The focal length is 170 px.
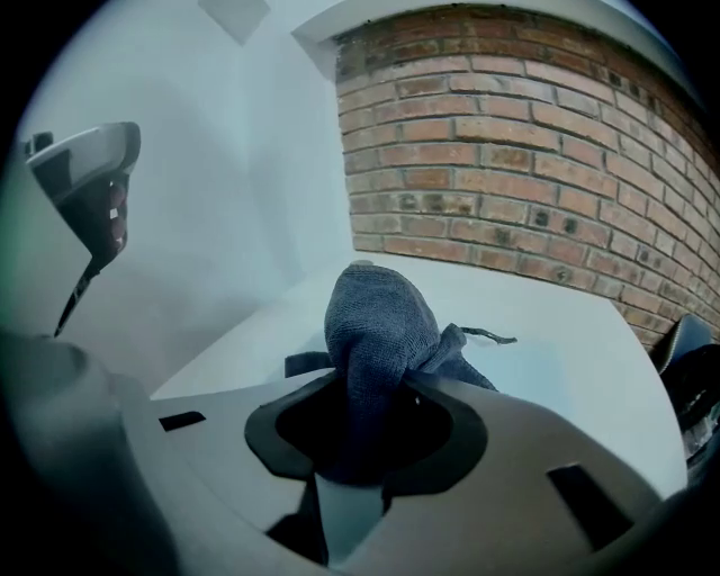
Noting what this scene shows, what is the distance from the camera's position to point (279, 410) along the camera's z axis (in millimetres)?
55

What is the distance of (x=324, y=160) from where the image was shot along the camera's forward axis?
0.39m

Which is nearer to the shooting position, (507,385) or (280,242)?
(507,385)

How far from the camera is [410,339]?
0.304 feet

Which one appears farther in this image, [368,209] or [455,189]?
[368,209]

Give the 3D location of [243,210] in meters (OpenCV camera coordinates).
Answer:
(-0.232, -0.140, 0.275)

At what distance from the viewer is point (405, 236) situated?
1.523 ft

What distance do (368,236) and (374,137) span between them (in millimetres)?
284

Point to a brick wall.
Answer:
(507, 147)

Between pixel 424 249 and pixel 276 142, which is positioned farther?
pixel 424 249

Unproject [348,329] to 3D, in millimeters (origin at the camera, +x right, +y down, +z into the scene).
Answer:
(-8, 24, 89)

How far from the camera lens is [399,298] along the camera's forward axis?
10.0 cm

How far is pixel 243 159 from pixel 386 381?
0.41 metres

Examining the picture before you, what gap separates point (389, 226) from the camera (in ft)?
1.55

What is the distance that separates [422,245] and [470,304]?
0.22m

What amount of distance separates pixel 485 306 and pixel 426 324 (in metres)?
0.26

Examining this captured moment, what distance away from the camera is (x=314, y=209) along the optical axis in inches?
16.37

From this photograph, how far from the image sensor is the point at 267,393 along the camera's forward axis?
0.07 meters
